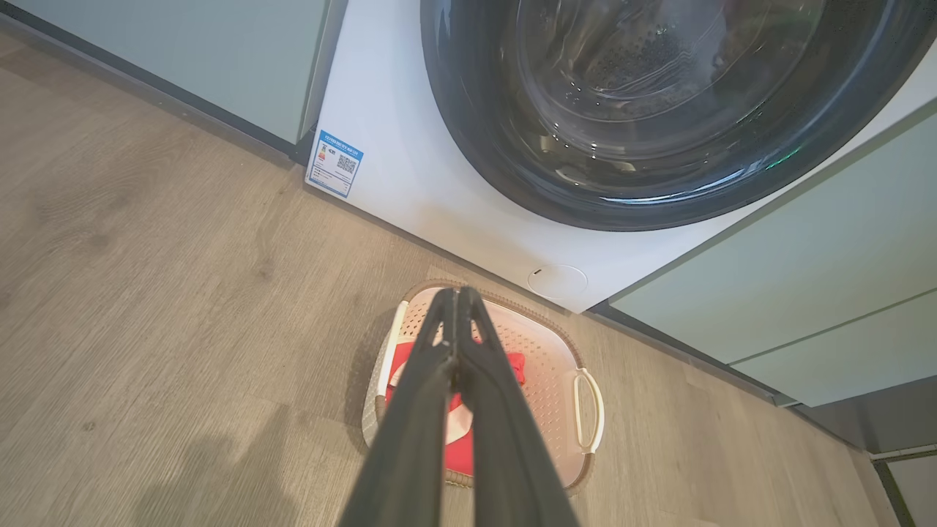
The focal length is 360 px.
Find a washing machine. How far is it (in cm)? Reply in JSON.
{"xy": [558, 132], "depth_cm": 46.2}
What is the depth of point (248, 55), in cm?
46.6
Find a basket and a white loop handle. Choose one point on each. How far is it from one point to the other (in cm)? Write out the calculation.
Basket: pixel (531, 337), depth: about 55.8 cm
White loop handle: pixel (583, 374), depth: about 51.4 cm
Gap across the image: about 7.9 cm
Depth gap = 55.8 - 51.4 = 4.4 cm
Distance = sqrt(gap across the image^2 + depth gap^2) = sqrt(7.9^2 + 4.4^2) = 9.0 cm
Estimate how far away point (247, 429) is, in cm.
41.5
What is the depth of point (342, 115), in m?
0.50
